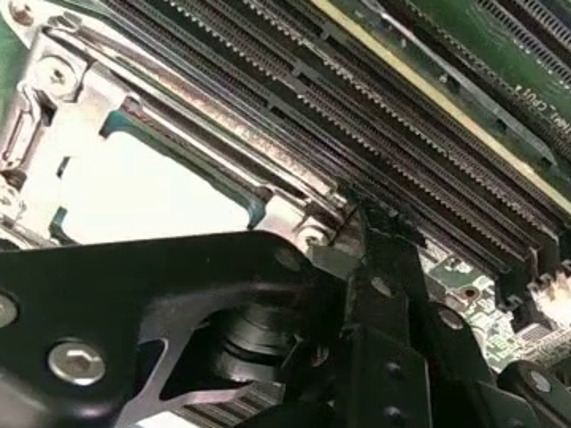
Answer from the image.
Depth order question: does the spot at <186, 385> come after the spot at <27, 246> going away from the camera? Write 1 for yes and 0 for no.
0
Compared with the spot at <505, 143>, is the cpu at <146, 189> closer to the camera? Write 1 for yes and 0 for no.
0
What is the distance between the camera and the spot at <565, 398>? Roughly is fine. Tell me briefly.
It's roughly 11cm from the lens.
If I'm looking through this camera, how far away is the cover at <65, 95>? Roughly is fine. Tell me briefly.
Depth: 15cm.
Does the gap between the lens and the spot at <505, 282> exceed 7cm? Write 1 for yes and 0 for no.
1
What's the range from the camera to the spot at <440, 357>? Roughly is fine. Tell me briefly.
The camera is 11cm from the spot at <440, 357>.
Can you tell if the spot at <81, 3> is more than 9cm away from the camera? Write 1 for yes and 0 for no.
1
